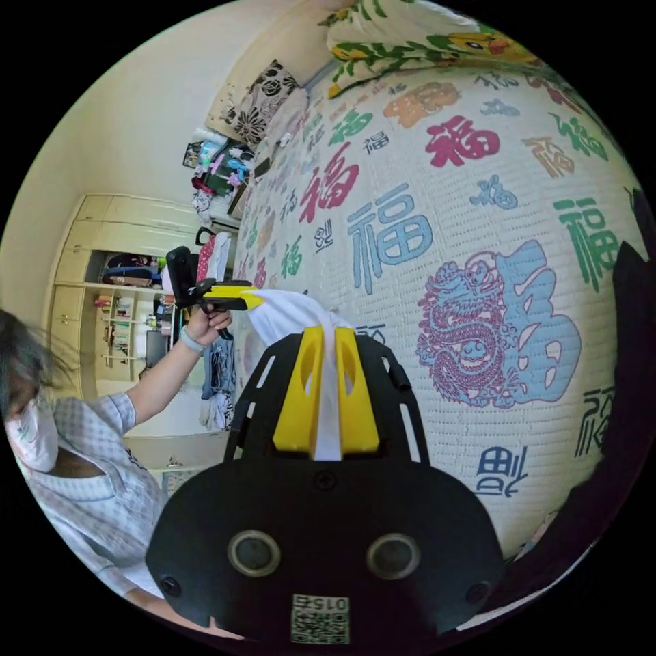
Q: What depth does the camera see the spot at pixel (465,357) at, in cm?
A: 15.9
Q: Say the depth of the spot at pixel (270,234). (Unit: cm)
A: 57.4
Q: Would you say the spot at pixel (415,340) sits under 30 centimeters away from the camera? Reply YES or NO.
A: YES.
Q: Depth estimate for the spot at pixel (221,294), please. (Unit: cm)
A: 26.5
Q: The spot at pixel (282,422) and the spot at pixel (418,346): how much farther off is the second one, in cm?
A: 13.3
Q: What distance separates the spot at pixel (160,324) from the camera, in cm?
A: 186.0
